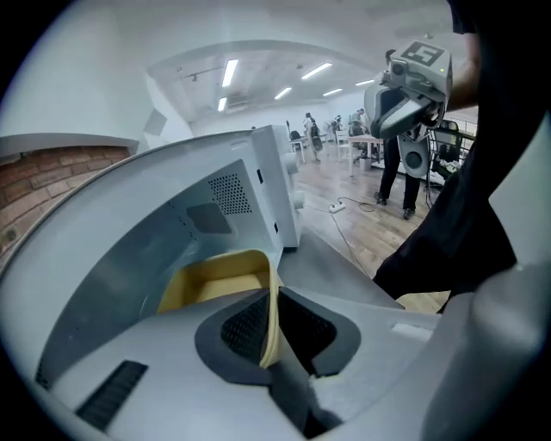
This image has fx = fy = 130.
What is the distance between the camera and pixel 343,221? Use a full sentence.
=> In camera coordinates, pixel 343,221 has a depth of 1439 millimetres.
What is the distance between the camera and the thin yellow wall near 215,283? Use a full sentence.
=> In camera coordinates, the thin yellow wall near 215,283 has a depth of 162 millimetres.
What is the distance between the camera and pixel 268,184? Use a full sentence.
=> In camera coordinates, pixel 268,184 has a depth of 211 millimetres.
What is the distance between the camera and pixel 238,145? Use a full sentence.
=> In camera coordinates, pixel 238,145 has a depth of 143 millimetres.
